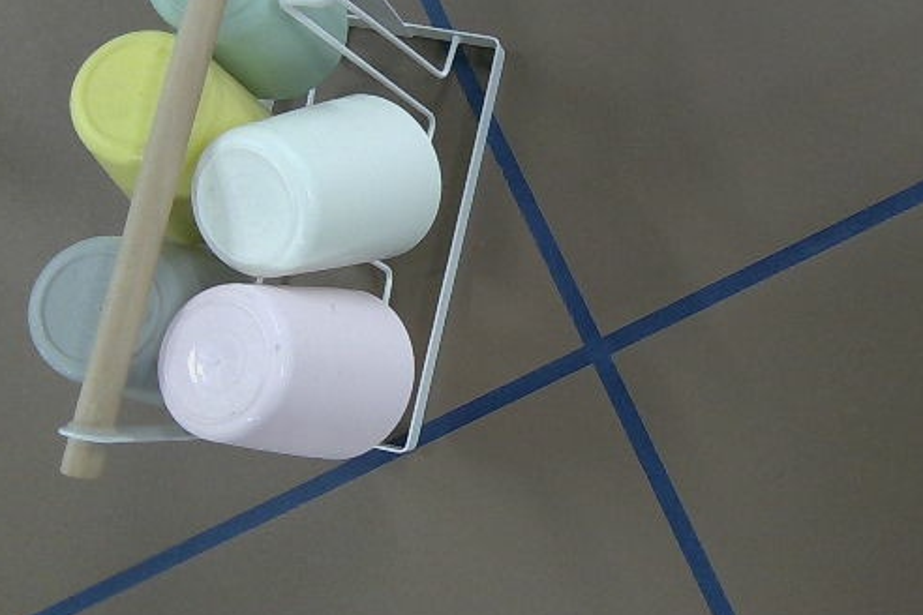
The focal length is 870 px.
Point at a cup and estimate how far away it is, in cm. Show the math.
Position in the image: (325, 186)
Edges: (195, 215), (437, 161)
Span in the image = sqrt((437 - 195)**2 + (215 - 161)**2) = 248 px
Actual span ~ 10.2 cm
Distance from the camera = focal length * actual span / span in the image = 870 * 10.2 / 248 = 35.8 cm
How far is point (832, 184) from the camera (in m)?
0.44
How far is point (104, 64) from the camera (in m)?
0.34
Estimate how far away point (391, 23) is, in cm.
47.9
